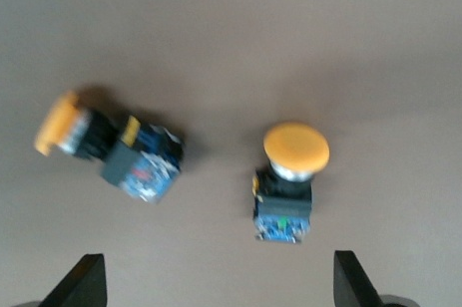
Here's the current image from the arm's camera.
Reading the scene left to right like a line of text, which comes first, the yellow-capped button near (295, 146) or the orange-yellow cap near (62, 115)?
the orange-yellow cap
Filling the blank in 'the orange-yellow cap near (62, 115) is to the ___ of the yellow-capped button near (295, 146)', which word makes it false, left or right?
right
